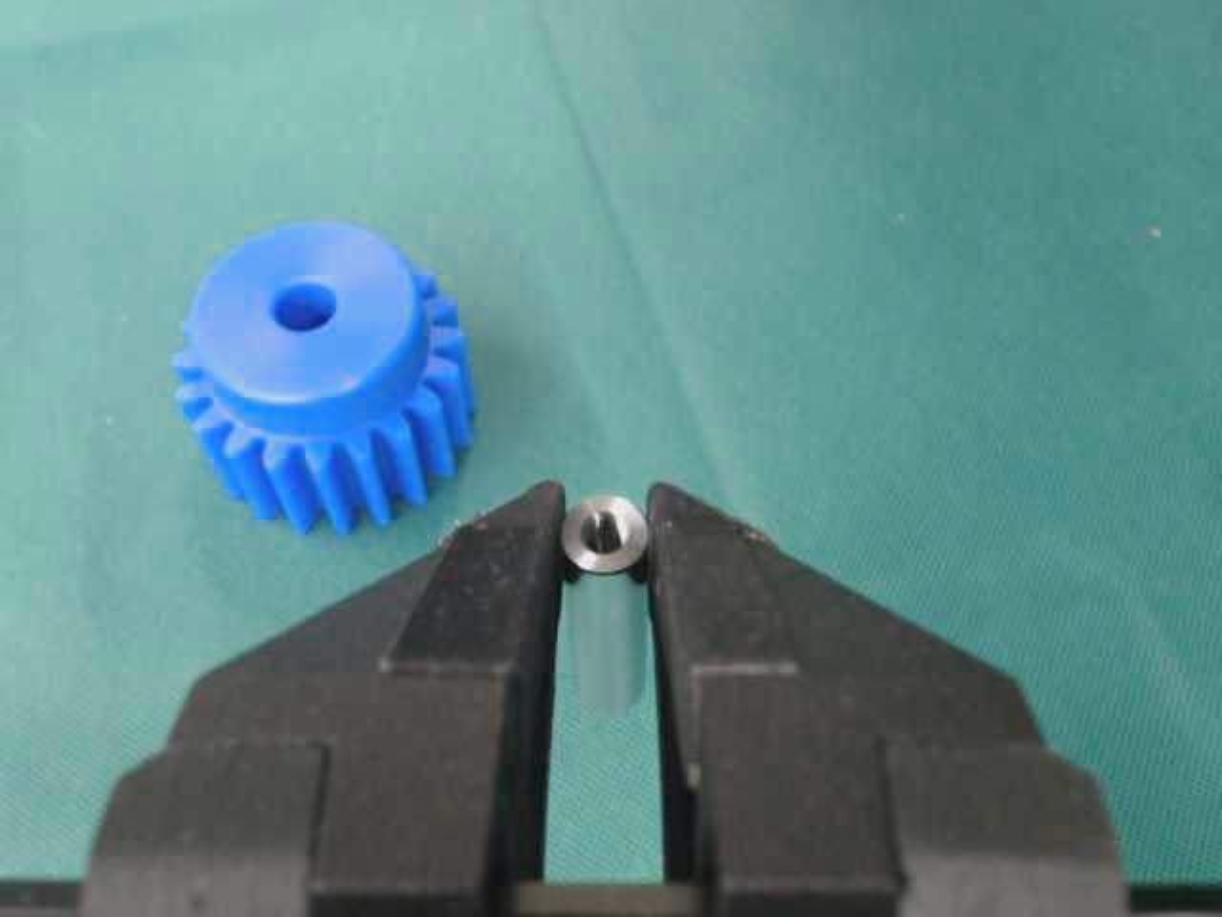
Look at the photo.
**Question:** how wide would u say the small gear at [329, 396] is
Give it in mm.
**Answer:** 63 millimeters.

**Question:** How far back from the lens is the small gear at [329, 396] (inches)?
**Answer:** 10.0 inches.

